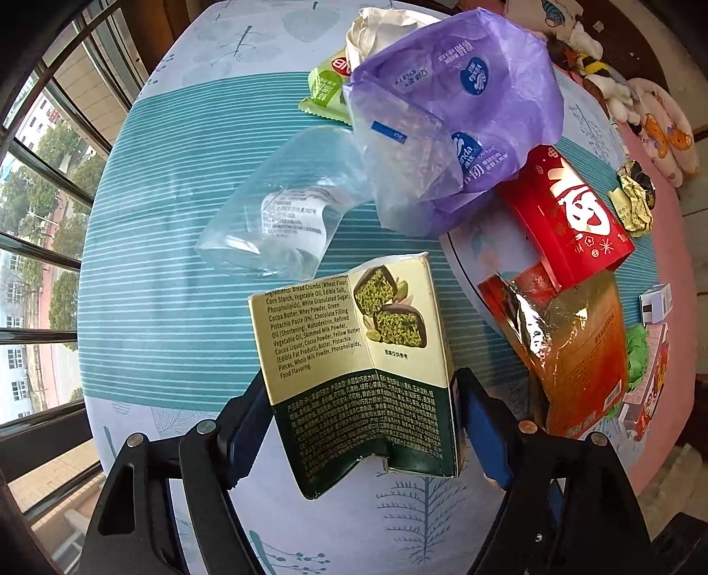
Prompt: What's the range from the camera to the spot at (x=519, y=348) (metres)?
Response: 0.130 metres

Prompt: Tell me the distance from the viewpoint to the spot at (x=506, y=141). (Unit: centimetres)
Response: 9.9 centimetres

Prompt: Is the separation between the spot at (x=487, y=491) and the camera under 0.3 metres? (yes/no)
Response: Yes

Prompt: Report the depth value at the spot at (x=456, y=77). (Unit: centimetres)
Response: 8.0 centimetres

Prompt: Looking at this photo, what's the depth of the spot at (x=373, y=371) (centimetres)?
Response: 10.6 centimetres

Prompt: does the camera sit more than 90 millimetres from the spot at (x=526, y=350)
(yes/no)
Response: Yes

